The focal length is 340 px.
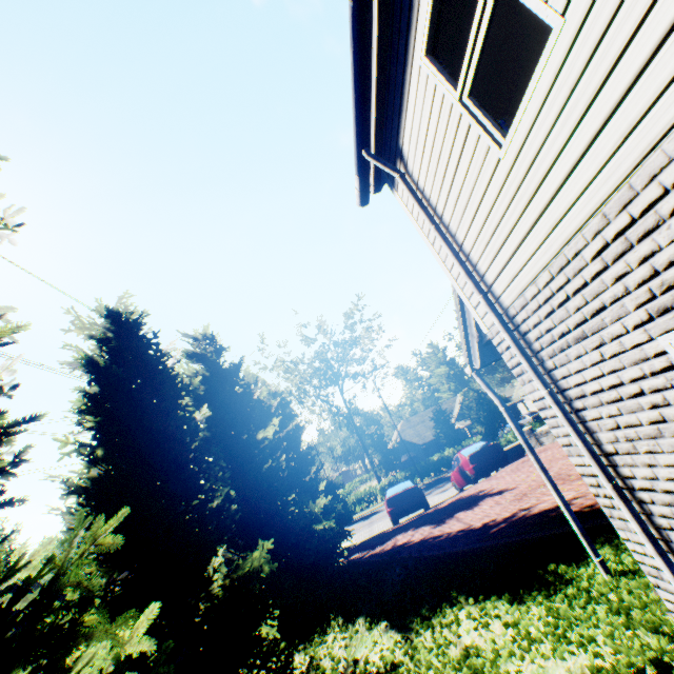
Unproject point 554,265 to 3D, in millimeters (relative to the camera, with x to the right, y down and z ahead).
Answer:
(1943, -635, 3012)

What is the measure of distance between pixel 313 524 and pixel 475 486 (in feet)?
21.5

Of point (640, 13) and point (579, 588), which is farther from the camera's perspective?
point (579, 588)

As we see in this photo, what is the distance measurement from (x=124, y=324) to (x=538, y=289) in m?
8.76

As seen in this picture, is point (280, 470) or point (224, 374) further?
point (224, 374)

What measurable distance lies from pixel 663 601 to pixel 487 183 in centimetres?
467

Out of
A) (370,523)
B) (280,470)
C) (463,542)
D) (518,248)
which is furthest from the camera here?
(370,523)

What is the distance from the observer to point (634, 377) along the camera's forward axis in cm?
271

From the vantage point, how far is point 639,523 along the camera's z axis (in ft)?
10.5

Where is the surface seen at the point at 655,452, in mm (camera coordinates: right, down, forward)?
(2659, 962, 2812)

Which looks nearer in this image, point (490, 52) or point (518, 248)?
point (518, 248)

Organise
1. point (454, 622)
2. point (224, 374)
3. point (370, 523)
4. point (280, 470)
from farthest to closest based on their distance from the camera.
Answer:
point (370, 523) → point (224, 374) → point (280, 470) → point (454, 622)

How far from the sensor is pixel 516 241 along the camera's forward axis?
3342 mm

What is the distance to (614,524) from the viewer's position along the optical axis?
12.2ft

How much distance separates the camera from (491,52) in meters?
4.61

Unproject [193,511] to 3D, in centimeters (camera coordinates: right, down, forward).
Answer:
(-302, 367, 709)

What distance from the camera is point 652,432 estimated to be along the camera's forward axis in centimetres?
276

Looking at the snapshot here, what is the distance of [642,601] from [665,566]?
48.2 inches

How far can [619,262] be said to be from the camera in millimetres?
2426

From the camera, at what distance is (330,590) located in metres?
8.66

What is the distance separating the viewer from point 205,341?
14375mm

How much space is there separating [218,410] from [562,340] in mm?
11055

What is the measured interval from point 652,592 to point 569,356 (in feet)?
10.1
